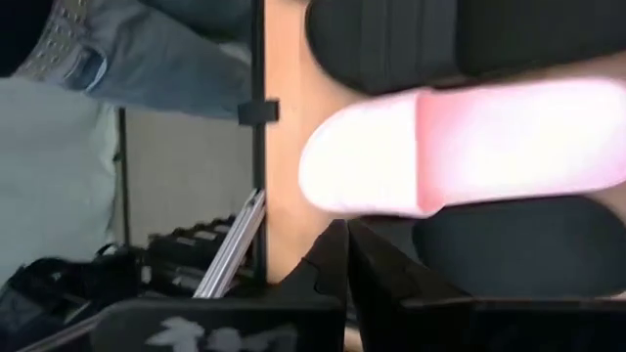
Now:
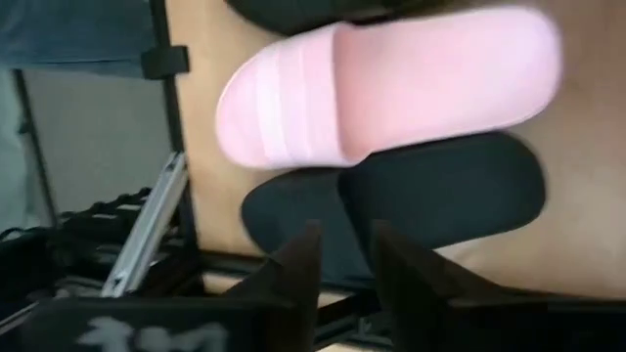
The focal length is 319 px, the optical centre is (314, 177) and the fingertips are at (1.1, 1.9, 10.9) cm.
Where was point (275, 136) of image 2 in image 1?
[353, 184]
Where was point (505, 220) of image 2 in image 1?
[588, 287]
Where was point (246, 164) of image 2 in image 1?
[322, 207]
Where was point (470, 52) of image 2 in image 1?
[550, 119]
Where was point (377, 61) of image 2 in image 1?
[456, 122]
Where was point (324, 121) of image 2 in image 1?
[403, 174]
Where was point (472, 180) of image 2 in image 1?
[552, 242]
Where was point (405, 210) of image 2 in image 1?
[479, 266]
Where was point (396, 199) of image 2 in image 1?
[470, 254]
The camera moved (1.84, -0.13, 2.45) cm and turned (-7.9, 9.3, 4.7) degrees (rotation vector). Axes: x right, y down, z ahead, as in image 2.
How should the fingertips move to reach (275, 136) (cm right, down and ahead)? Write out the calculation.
Same point in image 1: (353, 184)
Lens distortion: small
Corrected for the turn = (353, 184) rotated by (7.9, -9.3, -4.7) degrees = (300, 139)
Shift in x = 300 - 275 = 25 px
Pixels from centre = 300 - 314 = -14 px
Depth = (focal length * move right - pixels from centre * move ahead) / shift = (319 * 1.84 - (-14) * 2.45) / 25 = (586.96 - (-34.3)) / 25 = 621.26 / 25 = 24.9 cm
Right of the camera = (x - centre x) * depth / focal length = (275 - 314) * 24.9 / 319 = -3.0 cm
Down from the camera = (y - centre y) * depth / focal length = (136 - 177) * 24.9 / 319 = -3.2 cm
Offset = (right, down, depth) - fingertips = (-3.0, -3.2, 24.9) - (1.1, 1.9, 10.9) = (-4.1, -5.1, 14.0) cm
Would the fingertips close on that exact spot? no
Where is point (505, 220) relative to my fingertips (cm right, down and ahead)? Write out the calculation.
Same point in image 1: (588, 287)
Lens distortion: small
Corrected for the turn = (588, 287) rotated by (7.9, -9.3, -4.7) degrees = (507, 213)
Shift in y = 213 - 220 = -7 px, too small to triangulate
Depth ~ 22.3 cm
Right of the camera = (x - centre x) * depth / focal length = (505 - 314) * 22.3 / 319 = 13.4 cm
Down from the camera = (y - centre y) * depth / focal length = (220 - 177) * 22.3 / 319 = 3.0 cm
Offset = (right, down, depth) - fingertips = (13.4, 3.0, 22.3) - (1.1, 1.9, 10.9) = (12.3, 1.1, 11.4) cm
Would the fingertips close on that exact spot? no
